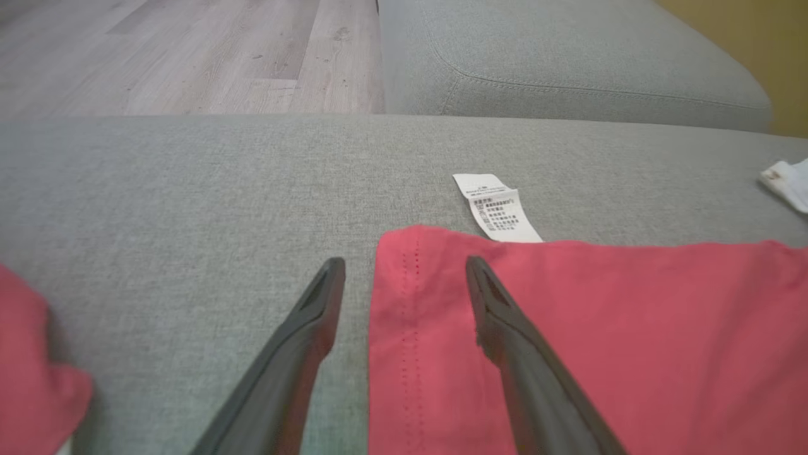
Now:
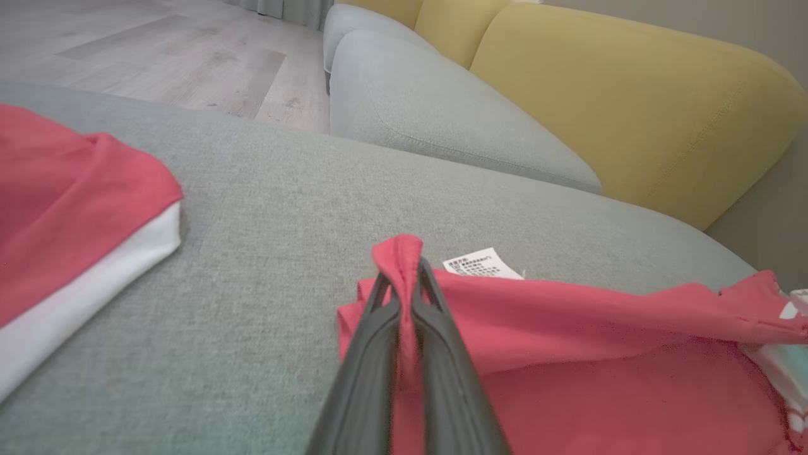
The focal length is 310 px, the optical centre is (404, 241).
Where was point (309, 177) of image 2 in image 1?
[317, 252]
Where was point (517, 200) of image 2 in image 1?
[680, 207]
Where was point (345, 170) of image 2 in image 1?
[379, 214]
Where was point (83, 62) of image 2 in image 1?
[131, 35]
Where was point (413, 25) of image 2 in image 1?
out of view
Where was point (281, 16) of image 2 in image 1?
out of view
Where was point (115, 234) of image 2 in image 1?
out of view
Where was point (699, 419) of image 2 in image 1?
out of view
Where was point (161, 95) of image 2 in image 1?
[207, 57]
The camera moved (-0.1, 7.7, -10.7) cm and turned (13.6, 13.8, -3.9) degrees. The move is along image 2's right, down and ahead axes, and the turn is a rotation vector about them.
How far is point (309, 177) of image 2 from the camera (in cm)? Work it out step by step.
Match in image 1: (317, 252)
Lens distortion: small
Without the rotation = (317, 252) rotated by (-13.6, -13.8, 3.9) degrees = (220, 324)
Shift in y = 324 − 177 = 147 px
Pixels from centre = 324 − 241 = 83 px
Depth = (focal length × move down − pixels from centre × move ahead) ÷ shift = (310 × 7.7 − 83 × (-10.7)) ÷ 147 = (2387 − (-888.1)) ÷ 147 = 3275.1 ÷ 147 = 22.3 cm
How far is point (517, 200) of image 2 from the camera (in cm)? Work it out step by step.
Match in image 1: (680, 207)
Lens distortion: too large to triangulate
Depth ≈ 31.2 cm
